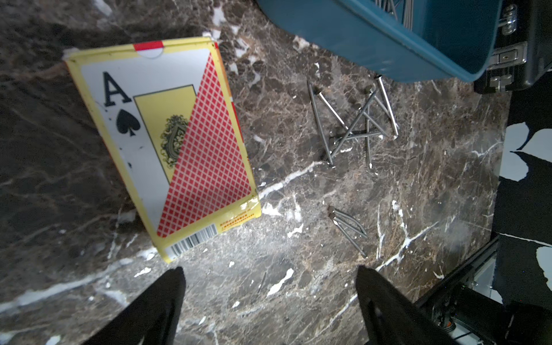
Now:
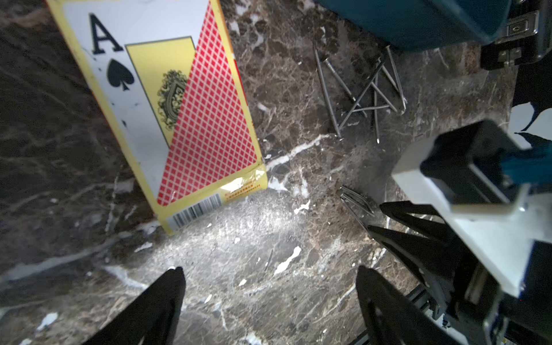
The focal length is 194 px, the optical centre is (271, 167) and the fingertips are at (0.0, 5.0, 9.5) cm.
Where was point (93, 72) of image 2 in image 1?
[104, 122]
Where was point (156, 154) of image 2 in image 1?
[158, 190]
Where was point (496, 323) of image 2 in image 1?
out of view
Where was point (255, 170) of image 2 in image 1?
[249, 201]
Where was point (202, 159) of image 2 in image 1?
[200, 193]
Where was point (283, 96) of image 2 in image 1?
[278, 128]
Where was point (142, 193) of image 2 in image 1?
[143, 225]
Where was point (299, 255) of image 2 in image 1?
[291, 277]
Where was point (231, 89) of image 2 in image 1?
[228, 128]
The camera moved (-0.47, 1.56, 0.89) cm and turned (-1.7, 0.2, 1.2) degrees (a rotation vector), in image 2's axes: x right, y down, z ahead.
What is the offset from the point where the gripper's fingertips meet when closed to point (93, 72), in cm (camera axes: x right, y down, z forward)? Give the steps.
Match in image 1: (104, 122)
Lens distortion: small
Corrected for the turn = (104, 122) rotated by (1.7, -0.2, -1.2) degrees = (101, 119)
Shift in y = 119 - 72 = 47 px
Pixels from centre = 119 - 167 = -48 px
Depth = (focal length · move down - pixels from centre · move ahead) / shift = (194 · 1.56 - (-48) · 0.89) / 47 = (302.64 - (-42.72)) / 47 = 345.36 / 47 = 7.3 cm
Right of the camera ≈ -6.7 cm
Down from the camera ≈ -3.4 cm
Offset = (right, down, depth) - fingertips = (-6.7, -3.4, 7.3) - (0.0, 5.0, 9.5) = (-6.7, -8.4, -2.2) cm
If I closed now, would that point be between the fingertips? no
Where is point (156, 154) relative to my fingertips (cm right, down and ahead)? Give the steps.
Match in image 1: (158, 190)
Lens distortion: small
Corrected for the turn = (158, 190) rotated by (1.7, -0.2, -1.2) degrees = (158, 187)
Shift in y = 187 - 154 = 33 px
Pixels from centre = 187 - 167 = 20 px
Depth = (focal length · move down - pixels from centre · move ahead) / shift = (194 · 1.56 - 20 · 0.89) / 33 = (302.64 - 17.8) / 33 = 284.84 / 33 = 8.6 cm
Right of the camera = (x - centre x) · depth / focal length = (156 - 271) · 8.6 / 194 = -5.1 cm
Down from the camera = (y - centre y) · depth / focal length = (154 - 167) · 8.6 / 194 = -0.6 cm
Offset = (right, down, depth) - fingertips = (-5.1, -0.6, 8.6) - (0.0, 5.0, 9.5) = (-5.1, -5.6, -0.9) cm
If I closed now, would that point be between the fingertips? no
